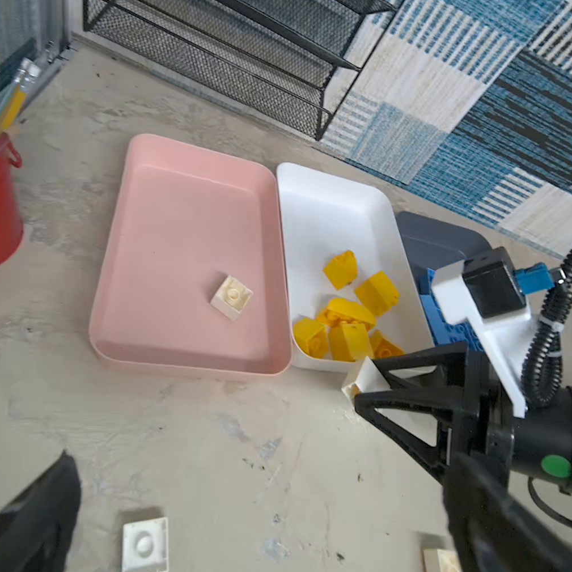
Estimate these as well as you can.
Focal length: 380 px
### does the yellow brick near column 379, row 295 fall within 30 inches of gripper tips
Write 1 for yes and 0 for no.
1

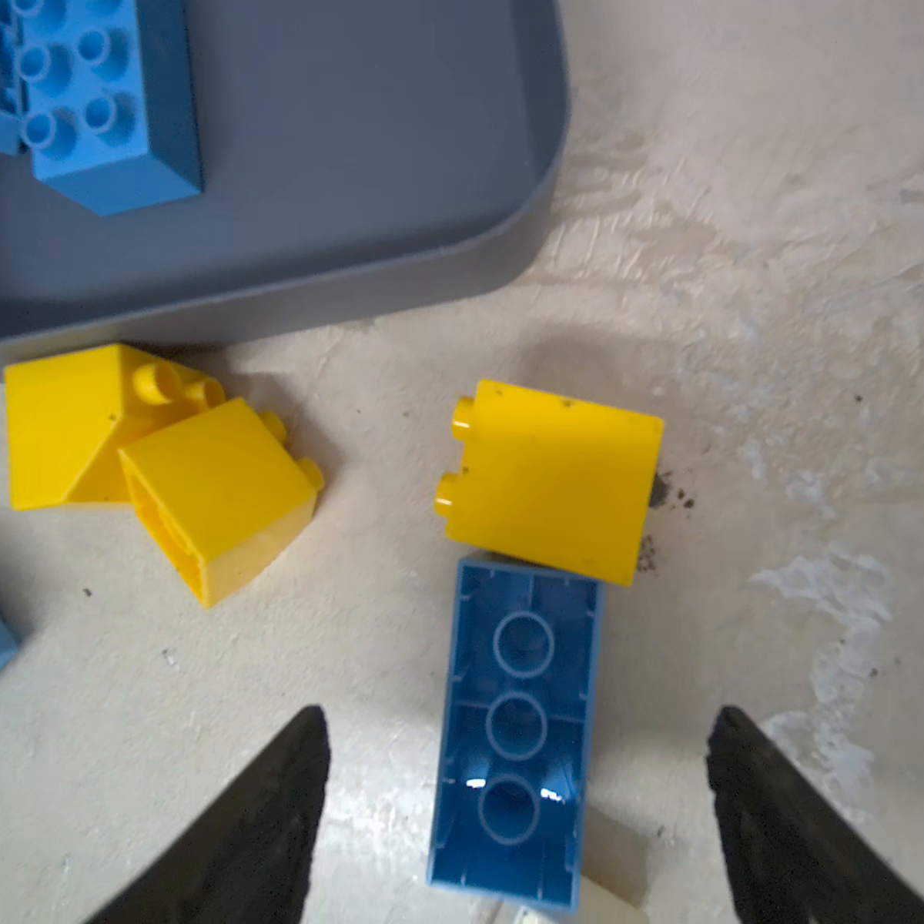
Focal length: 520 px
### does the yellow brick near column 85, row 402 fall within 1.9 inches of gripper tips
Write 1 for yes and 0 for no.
0

